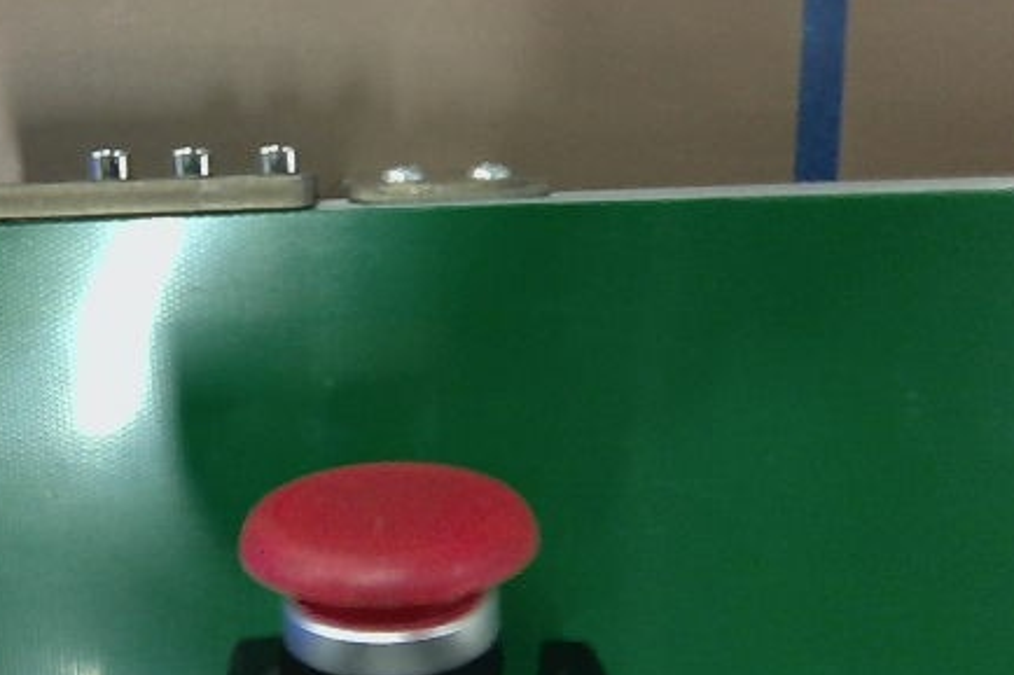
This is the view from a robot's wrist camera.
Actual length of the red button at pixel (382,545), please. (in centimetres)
I make the red button at pixel (382,545) about 4.2 cm.
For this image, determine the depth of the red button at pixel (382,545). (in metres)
That's 0.147 m.
